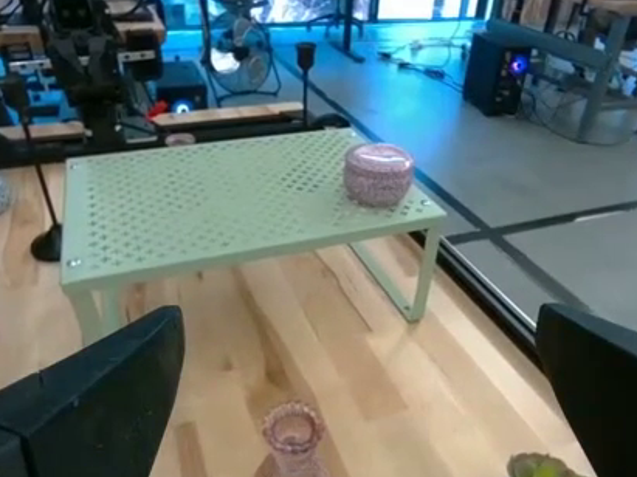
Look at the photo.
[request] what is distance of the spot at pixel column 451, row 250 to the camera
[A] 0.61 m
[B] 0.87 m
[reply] [A] 0.61 m
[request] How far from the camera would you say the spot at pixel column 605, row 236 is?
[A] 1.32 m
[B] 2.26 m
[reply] [B] 2.26 m
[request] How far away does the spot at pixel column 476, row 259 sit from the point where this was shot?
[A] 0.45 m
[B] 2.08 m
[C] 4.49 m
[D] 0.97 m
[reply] [B] 2.08 m
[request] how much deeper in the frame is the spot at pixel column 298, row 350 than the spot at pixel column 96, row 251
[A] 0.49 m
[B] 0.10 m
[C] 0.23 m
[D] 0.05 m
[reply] [B] 0.10 m
